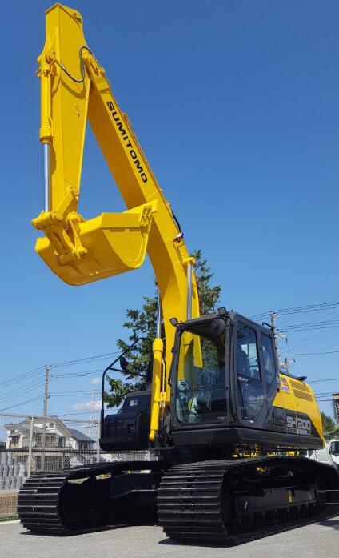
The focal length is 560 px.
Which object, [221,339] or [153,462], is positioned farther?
[153,462]

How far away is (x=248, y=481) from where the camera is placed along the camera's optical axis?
7.37m

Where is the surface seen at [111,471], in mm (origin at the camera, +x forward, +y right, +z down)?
(8789, -915, 3042)

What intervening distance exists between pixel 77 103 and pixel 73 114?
0.27 m

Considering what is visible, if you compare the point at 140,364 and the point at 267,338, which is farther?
the point at 140,364

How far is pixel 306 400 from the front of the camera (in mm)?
9742

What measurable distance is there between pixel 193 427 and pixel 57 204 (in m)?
3.24

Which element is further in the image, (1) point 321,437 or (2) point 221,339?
(1) point 321,437

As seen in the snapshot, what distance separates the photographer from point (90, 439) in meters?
13.7

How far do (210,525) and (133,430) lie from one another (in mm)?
2736

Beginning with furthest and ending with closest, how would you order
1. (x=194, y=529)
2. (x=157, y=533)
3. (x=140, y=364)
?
1. (x=140, y=364)
2. (x=157, y=533)
3. (x=194, y=529)

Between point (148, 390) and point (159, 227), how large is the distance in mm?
2638

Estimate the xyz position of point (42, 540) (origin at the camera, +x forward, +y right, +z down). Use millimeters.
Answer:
(7082, -1612, 3326)

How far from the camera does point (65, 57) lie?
7.54 m

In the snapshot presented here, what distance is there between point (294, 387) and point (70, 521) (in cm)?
412

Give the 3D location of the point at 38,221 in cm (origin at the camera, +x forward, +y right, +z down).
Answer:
(648, -152, -67)

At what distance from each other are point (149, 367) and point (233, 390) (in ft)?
9.22

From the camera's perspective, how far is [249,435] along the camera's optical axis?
6.92 metres

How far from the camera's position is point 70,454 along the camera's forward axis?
43.0ft

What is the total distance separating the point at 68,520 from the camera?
7.66 meters

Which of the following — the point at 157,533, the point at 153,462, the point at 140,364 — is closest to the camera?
the point at 157,533

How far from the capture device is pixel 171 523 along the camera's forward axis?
624 centimetres

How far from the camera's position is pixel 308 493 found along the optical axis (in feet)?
30.1
